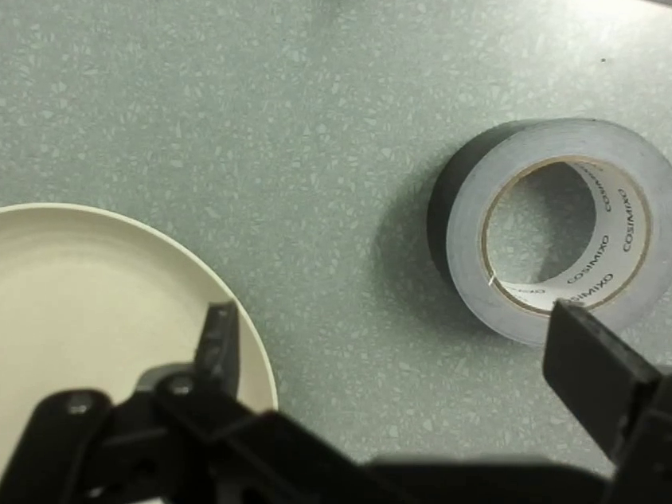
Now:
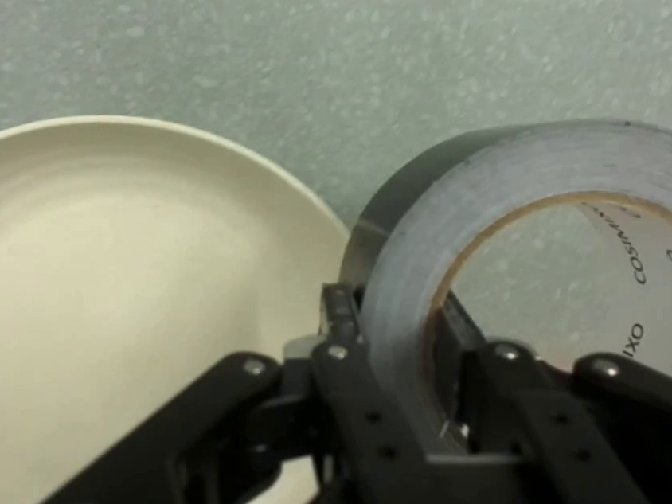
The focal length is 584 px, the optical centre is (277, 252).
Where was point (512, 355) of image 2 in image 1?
on the gripper
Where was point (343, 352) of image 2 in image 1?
on the gripper
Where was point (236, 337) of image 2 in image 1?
hidden
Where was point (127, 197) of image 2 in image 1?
[127, 272]
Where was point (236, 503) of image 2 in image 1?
on the gripper
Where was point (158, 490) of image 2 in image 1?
on the gripper
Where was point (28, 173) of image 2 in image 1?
[64, 232]
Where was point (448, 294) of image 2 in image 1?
on the gripper
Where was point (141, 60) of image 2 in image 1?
[173, 183]
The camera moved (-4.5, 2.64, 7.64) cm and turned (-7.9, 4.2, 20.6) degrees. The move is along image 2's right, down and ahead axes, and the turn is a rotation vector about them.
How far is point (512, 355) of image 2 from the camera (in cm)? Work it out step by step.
Same point in image 1: it moves with the camera, so can't triangulate
Depth by eye ≈ 12.6 cm
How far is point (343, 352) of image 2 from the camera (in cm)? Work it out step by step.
Same point in image 1: it moves with the camera, so can't triangulate
Depth by eye ≈ 12.7 cm
